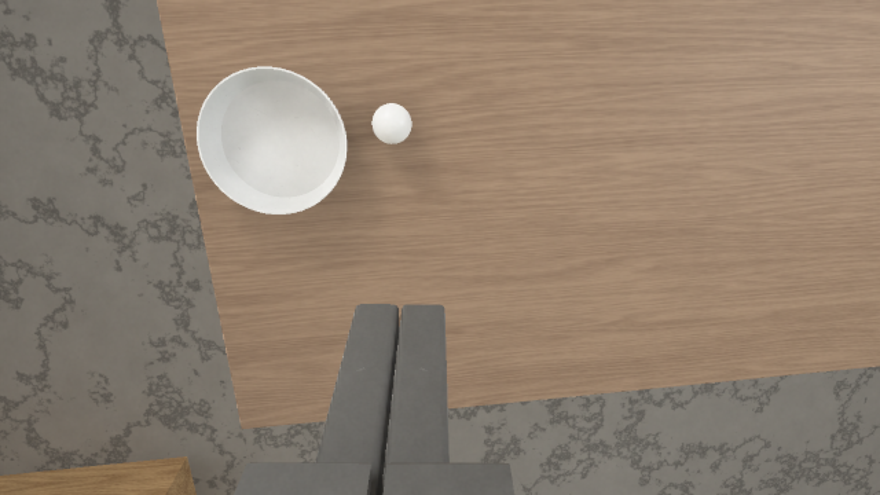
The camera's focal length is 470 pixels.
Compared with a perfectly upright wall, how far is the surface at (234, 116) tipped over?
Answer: 90°
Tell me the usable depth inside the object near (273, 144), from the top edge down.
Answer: 3.5 cm
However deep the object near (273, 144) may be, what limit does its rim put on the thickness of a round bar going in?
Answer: 13.5 cm
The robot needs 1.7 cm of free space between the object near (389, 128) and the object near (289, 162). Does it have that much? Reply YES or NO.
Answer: YES
